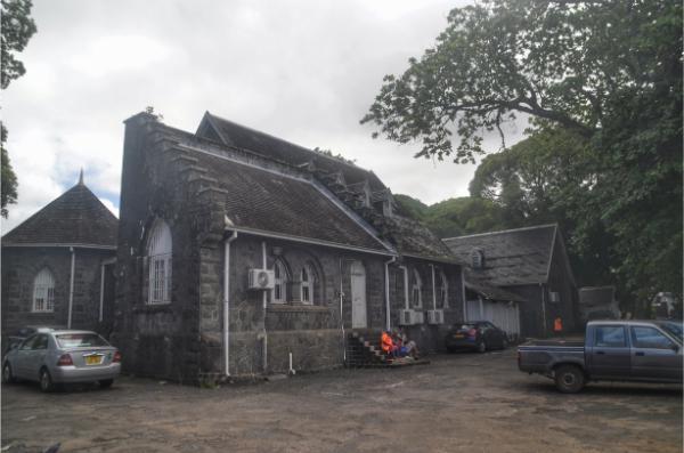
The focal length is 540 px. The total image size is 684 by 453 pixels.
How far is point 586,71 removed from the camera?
1570 centimetres

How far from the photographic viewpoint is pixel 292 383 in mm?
14875

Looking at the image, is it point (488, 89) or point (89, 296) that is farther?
point (89, 296)

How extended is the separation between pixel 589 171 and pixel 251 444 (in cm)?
1173

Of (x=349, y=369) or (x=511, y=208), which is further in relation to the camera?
(x=511, y=208)

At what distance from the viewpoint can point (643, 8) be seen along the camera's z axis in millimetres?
12680

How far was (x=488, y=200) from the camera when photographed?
163 feet

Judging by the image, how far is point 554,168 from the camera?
4453 centimetres

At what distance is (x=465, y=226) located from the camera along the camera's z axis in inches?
2101

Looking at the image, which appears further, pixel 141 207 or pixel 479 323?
pixel 479 323

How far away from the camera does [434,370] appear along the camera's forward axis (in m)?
17.6

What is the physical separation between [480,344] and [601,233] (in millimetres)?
18993

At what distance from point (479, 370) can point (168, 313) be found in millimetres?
9837

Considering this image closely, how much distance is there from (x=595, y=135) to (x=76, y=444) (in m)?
12.7

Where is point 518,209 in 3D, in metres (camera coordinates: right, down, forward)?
(15.25, -1.48, 47.03)

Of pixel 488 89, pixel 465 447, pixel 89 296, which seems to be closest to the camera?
pixel 465 447

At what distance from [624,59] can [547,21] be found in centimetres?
258

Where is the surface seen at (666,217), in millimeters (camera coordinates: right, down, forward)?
(7232, -203, 12109)

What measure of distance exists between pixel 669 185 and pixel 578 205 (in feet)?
9.82

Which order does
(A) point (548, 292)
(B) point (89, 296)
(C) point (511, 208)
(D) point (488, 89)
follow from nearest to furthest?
(D) point (488, 89) → (B) point (89, 296) → (A) point (548, 292) → (C) point (511, 208)

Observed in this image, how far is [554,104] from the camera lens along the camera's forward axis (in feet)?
57.4

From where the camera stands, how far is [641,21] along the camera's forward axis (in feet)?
41.4

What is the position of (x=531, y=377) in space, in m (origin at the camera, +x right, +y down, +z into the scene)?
(5.40, 4.28, 15.44)
